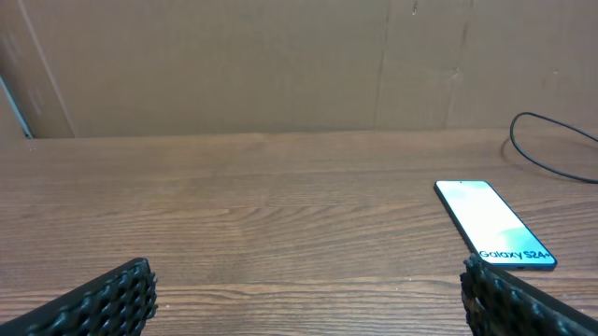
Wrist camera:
Suppose you drive the end effector forward by 100 millimeters. Would you still come up short of the phone?
yes
Is the phone sitting left or right of the fingertips?
right
